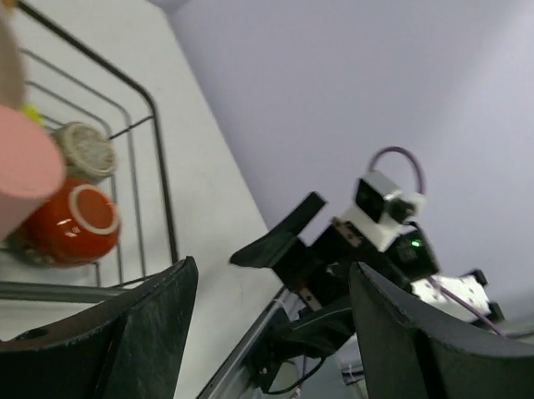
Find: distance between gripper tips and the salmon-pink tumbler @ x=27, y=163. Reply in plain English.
The straight-line distance between the gripper tips and the salmon-pink tumbler @ x=27, y=163 is 160 mm.

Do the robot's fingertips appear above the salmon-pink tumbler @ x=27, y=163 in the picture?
No.

